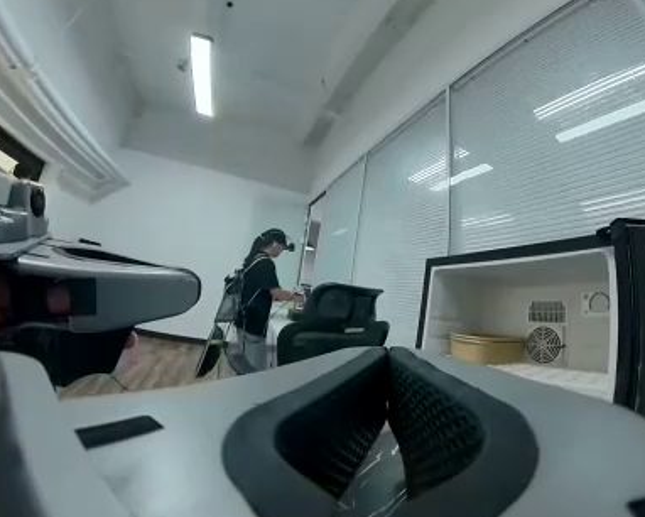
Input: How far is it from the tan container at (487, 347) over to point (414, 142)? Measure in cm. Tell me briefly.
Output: Roughly 146 centimeters in a straight line.
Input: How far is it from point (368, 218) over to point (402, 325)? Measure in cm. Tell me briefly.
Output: Roughly 93 centimeters in a straight line.
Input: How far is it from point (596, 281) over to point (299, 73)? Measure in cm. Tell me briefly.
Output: Roughly 316 centimeters in a straight line.
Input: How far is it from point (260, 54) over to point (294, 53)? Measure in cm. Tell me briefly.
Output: Roughly 39 centimeters in a straight line.
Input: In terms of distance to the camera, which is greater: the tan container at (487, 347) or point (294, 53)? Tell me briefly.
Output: Looks like point (294, 53).
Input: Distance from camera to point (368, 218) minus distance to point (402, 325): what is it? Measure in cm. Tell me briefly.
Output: I'd say 58 centimeters.
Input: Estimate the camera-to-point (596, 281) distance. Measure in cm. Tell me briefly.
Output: The depth is 33 centimeters.
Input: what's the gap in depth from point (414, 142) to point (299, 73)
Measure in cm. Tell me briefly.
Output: About 99 centimeters.
